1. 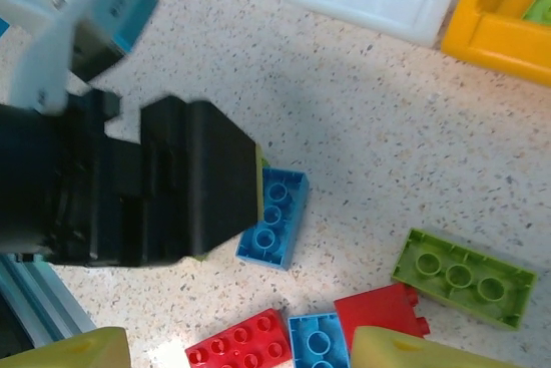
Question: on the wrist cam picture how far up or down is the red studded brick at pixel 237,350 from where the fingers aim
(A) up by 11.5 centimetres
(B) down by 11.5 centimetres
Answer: (B)

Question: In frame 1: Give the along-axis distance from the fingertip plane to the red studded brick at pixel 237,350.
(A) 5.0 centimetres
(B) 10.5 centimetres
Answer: (B)

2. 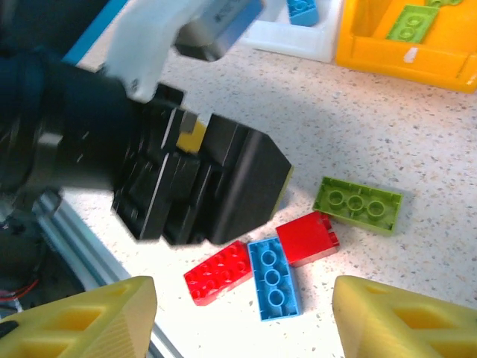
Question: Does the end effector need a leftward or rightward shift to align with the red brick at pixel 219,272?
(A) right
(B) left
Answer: (B)

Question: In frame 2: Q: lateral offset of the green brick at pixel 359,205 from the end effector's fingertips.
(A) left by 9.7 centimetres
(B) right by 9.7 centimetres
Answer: (B)

